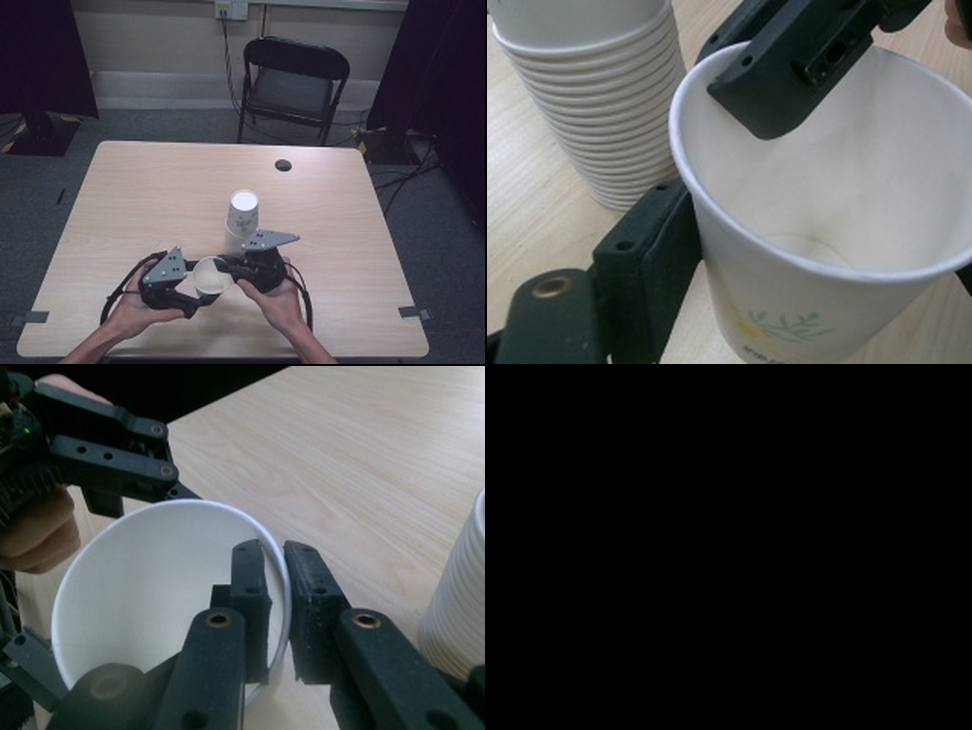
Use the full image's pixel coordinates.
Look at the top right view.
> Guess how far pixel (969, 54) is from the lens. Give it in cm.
It's 30.5cm away.
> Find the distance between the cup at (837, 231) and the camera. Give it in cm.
Close to 12.1cm.
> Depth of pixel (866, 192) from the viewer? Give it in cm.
Depth: 10.6cm.
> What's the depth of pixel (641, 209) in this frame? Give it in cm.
8.3cm or so.
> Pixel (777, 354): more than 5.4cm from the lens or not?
yep
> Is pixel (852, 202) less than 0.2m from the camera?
yep
